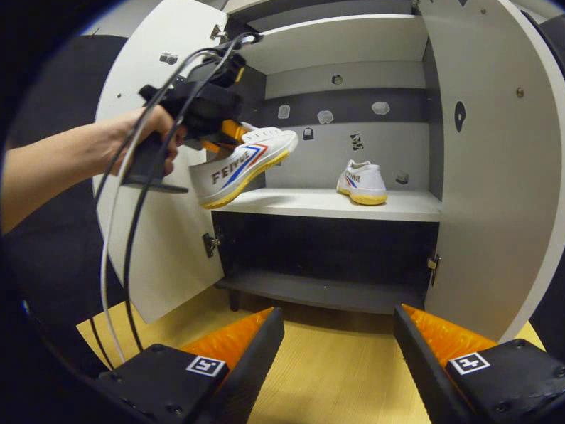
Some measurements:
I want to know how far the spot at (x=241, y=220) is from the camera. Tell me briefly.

It's roughly 625 millimetres from the lens.

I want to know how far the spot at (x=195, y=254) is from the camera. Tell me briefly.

It's roughly 464 millimetres from the lens.

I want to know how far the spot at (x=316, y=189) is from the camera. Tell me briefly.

It's roughly 571 millimetres from the lens.

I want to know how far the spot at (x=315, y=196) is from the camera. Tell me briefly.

It's roughly 486 millimetres from the lens.

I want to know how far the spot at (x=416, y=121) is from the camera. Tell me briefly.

It's roughly 475 millimetres from the lens.

